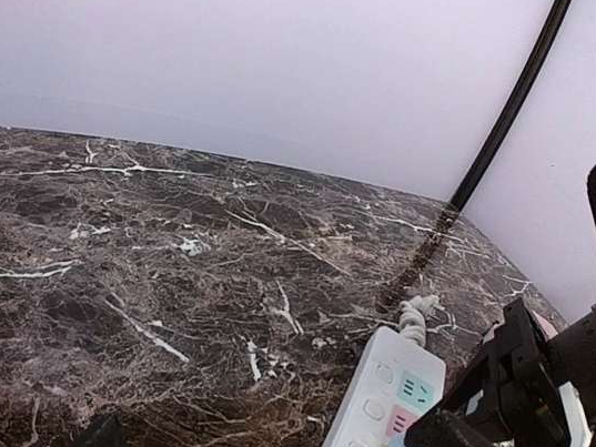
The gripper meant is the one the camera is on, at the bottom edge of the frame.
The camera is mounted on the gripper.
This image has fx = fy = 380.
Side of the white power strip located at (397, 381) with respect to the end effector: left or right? right
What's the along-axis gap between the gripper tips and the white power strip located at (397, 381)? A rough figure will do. 15 centimeters
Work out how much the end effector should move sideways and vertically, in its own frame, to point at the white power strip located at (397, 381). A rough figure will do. right: 10 centimeters, down: 13 centimeters
